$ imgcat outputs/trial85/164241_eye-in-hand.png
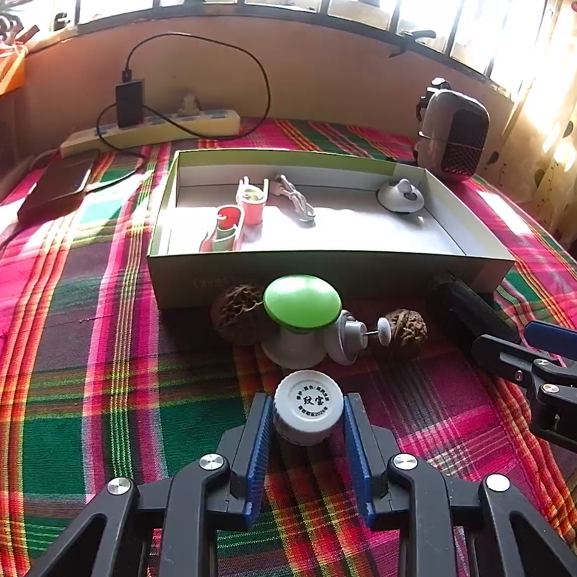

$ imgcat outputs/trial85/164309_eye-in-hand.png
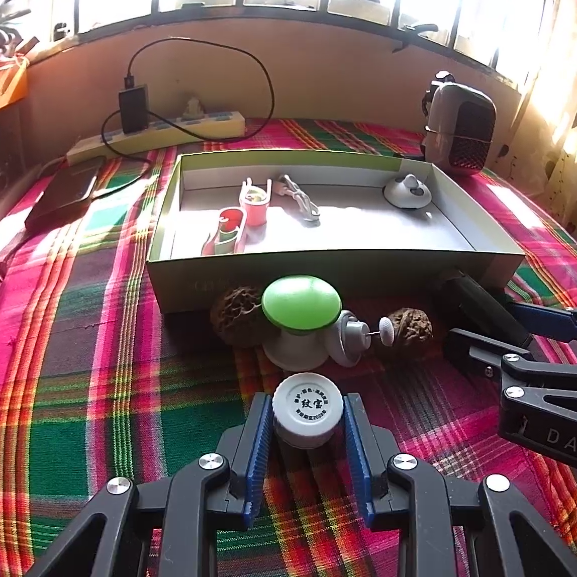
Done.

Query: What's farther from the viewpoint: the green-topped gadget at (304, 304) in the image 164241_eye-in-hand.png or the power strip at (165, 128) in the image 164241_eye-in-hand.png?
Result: the power strip
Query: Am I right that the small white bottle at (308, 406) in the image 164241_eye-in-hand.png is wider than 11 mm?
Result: yes
